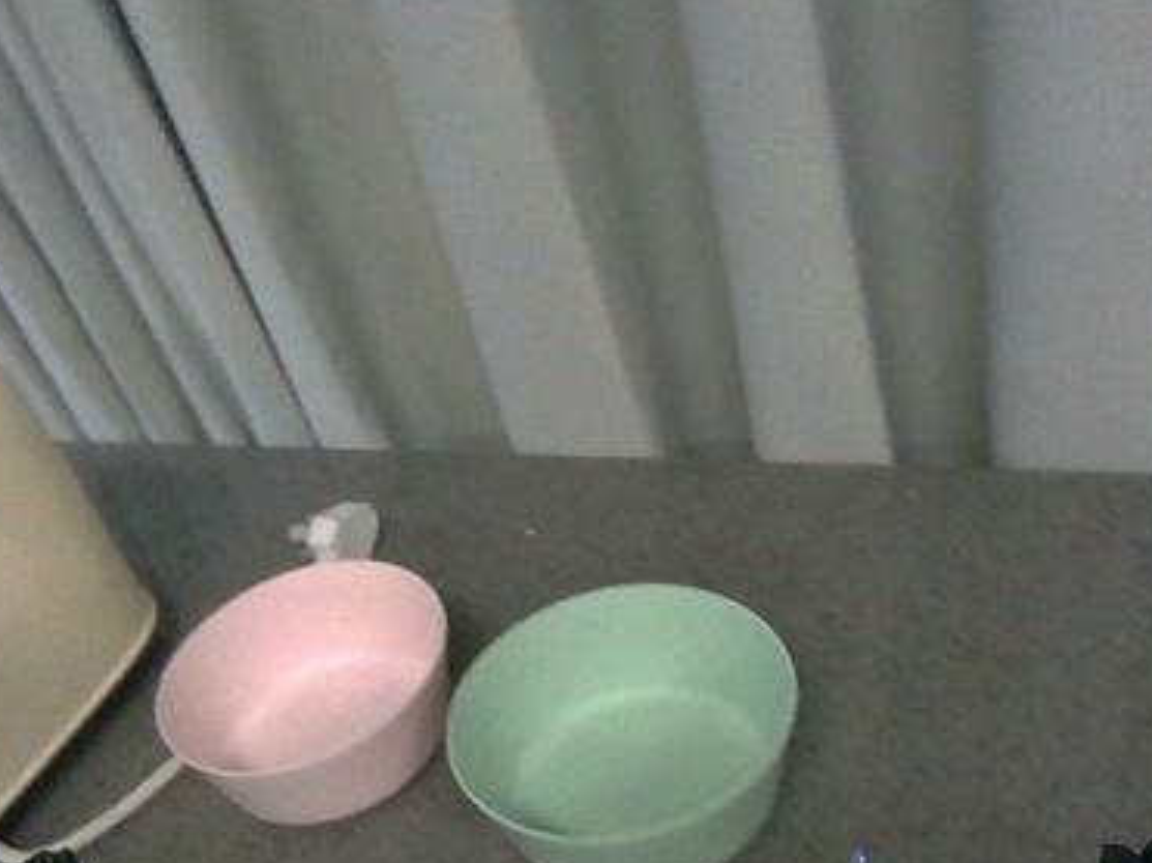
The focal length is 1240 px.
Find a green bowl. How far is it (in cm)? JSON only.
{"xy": [619, 724], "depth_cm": 46.7}
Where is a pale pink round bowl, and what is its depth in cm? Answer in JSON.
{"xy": [302, 700], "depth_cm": 52.8}
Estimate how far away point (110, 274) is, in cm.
70.4
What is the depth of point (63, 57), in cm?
57.5
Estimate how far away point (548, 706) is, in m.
0.471
